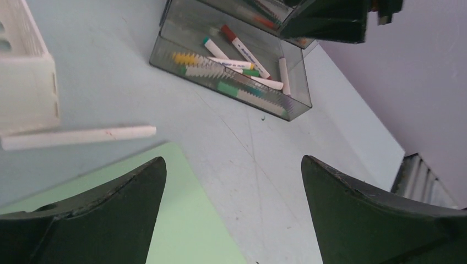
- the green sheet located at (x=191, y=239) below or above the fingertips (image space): Below.
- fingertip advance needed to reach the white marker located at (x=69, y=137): 53 millimeters.
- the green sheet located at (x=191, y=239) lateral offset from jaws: 40 millimeters to the left.
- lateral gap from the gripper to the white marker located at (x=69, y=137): 151 millimeters to the left.
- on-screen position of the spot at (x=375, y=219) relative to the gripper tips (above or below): Below.
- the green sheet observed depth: 231 millimeters.
